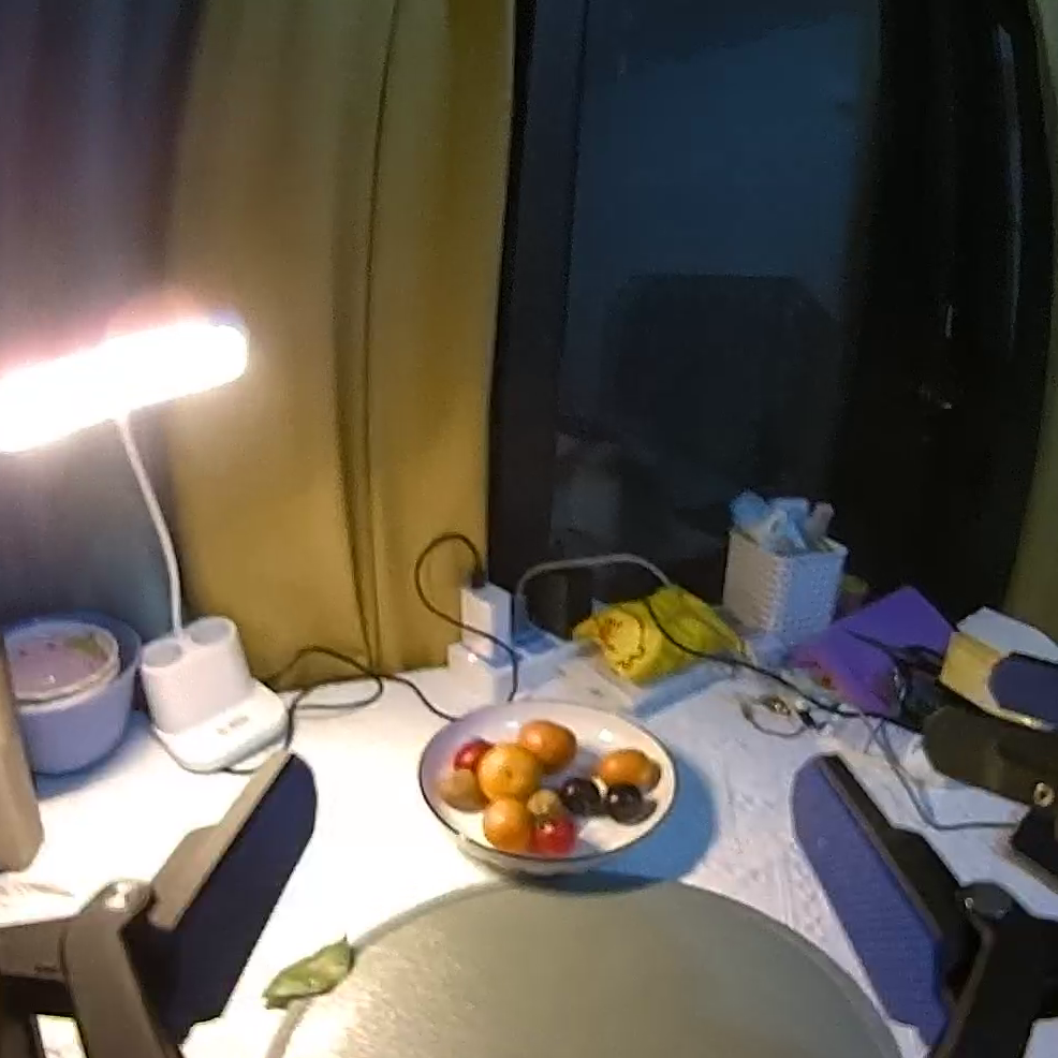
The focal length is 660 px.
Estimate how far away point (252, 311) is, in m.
0.394
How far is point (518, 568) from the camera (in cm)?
68.5
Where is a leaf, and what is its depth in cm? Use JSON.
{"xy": [324, 971], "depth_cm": 29.1}
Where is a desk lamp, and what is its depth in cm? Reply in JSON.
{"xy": [210, 715], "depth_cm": 47.0}
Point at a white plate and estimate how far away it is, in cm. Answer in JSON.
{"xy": [598, 729], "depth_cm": 50.5}
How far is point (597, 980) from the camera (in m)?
0.307
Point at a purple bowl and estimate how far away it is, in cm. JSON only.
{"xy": [68, 734], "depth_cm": 36.5}
